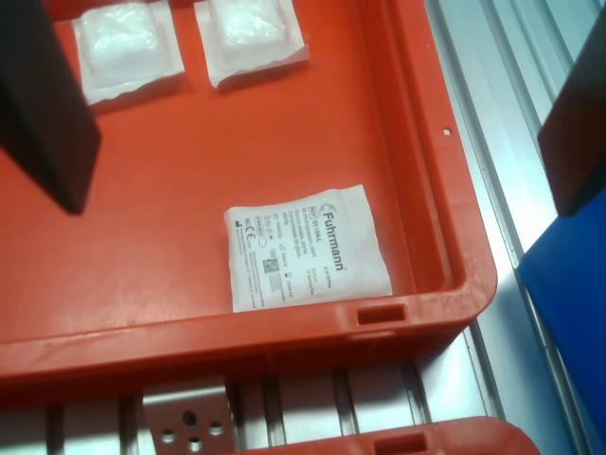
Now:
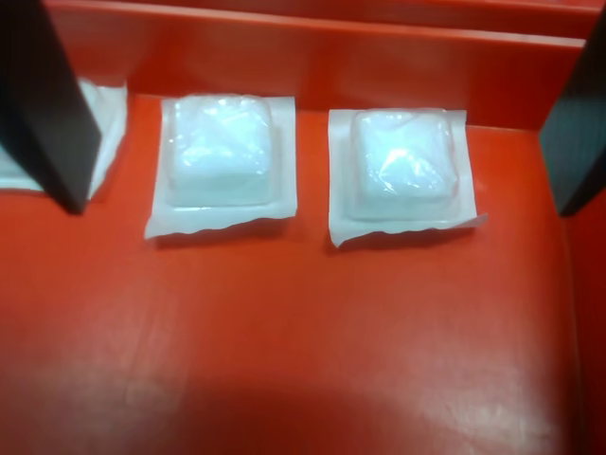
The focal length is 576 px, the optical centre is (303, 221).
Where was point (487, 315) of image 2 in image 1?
[322, 110]
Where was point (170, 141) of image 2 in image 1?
[84, 42]
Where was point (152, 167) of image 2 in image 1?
[76, 67]
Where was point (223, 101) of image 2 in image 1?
[116, 7]
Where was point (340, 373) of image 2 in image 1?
[234, 163]
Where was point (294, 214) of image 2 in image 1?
[182, 72]
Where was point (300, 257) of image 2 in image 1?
[194, 102]
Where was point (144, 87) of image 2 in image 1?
[58, 16]
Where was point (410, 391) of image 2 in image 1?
[280, 163]
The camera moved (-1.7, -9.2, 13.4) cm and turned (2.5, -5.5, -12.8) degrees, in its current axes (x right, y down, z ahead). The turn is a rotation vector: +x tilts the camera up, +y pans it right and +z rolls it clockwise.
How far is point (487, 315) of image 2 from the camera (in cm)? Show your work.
In image 1: (322, 110)
Lens distortion: small
Without the rotation = (322, 110) rotated by (-2.5, 5.5, 12.8) degrees = (398, 148)
Parallax in y = 148 − 315 = -167 px
Pixels from centre = 148 − 221 = -73 px
Depth = (focal length × move down − pixels from centre × move ahead) ÷ parallax = (576 × (-9.2) − (-73) × 13.4) ÷ (-167) = (-5299.2 − (-978.2)) ÷ (-167) = -4321 ÷ (-167) = 25.9 cm
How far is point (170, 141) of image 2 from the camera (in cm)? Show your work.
In image 1: (84, 42)
Lens distortion: small
Without the rotation = (84, 42) rotated by (-2.5, 5.5, 12.8) degrees = (187, 37)
Parallax in y = 37 − 141 = -104 px
Pixels from centre = 37 − 221 = -184 px
Depth = (focal length × move down − pixels from centre × move ahead) ÷ parallax = (576 × (-9.2) − (-184) × 13.4) ÷ (-104) = (-5299.2 − (-2465.6)) ÷ (-104) = -2833.6 ÷ (-104) = 27.2 cm
